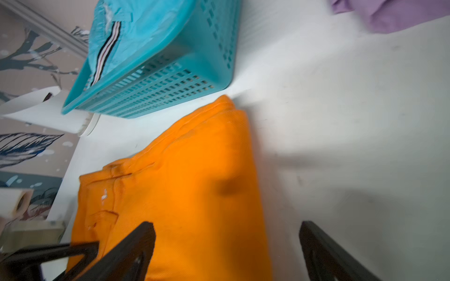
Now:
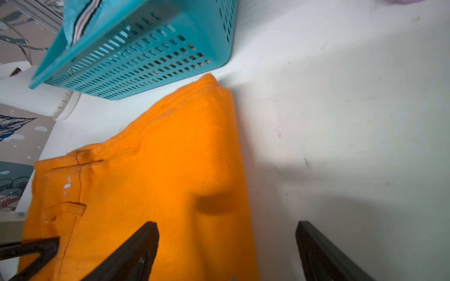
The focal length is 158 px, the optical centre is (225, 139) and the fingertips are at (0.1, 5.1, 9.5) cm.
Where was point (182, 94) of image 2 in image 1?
[200, 115]
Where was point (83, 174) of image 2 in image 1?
[116, 186]
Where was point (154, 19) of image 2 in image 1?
[164, 60]
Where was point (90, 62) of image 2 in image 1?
[111, 92]
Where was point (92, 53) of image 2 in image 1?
[113, 85]
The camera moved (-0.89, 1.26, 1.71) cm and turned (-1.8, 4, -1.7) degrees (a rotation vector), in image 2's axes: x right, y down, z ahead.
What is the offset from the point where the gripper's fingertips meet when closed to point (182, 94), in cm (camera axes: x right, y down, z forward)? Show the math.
In image 1: (200, 115)
Lens distortion: small
With the camera's turn undone = (200, 115) rotated by (1.8, -4, 1.7) degrees = (189, 109)
Shift in y = 109 - 94 = 15 px
Pixels from centre = 109 - 139 = -30 px
Depth = (focal length * move down - pixels from centre * move ahead) / shift = (158 * 1.26 - (-30) * 1.71) / 15 = (199.08 - (-51.3)) / 15 = 250.38 / 15 = 16.7 cm
Right of the camera ≈ -4.5 cm
Down from the camera ≈ -4.4 cm
Offset = (right, down, depth) - fingertips = (-4.5, -4.4, 16.7) - (0.1, 5.1, 9.5) = (-4.6, -9.5, 7.2) cm
Between the fingers? no
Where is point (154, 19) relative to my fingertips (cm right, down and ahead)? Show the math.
In image 1: (164, 60)
Lens distortion: small
With the camera's turn undone = (164, 60) rotated by (1.8, -4, 1.7) degrees = (152, 49)
Shift in y = 49 - 19 = 30 px
Pixels from centre = 49 - 139 = -90 px
Depth = (focal length * move down - pixels from centre * move ahead) / shift = (158 * 1.26 - (-90) * 1.71) / 30 = (199.08 - (-153.9)) / 30 = 352.98 / 30 = 11.8 cm
Right of the camera ≈ -5.3 cm
Down from the camera ≈ -8.4 cm
Offset = (right, down, depth) - fingertips = (-5.3, -8.4, 11.8) - (0.1, 5.1, 9.5) = (-5.4, -13.5, 2.3) cm
Between the fingers? no
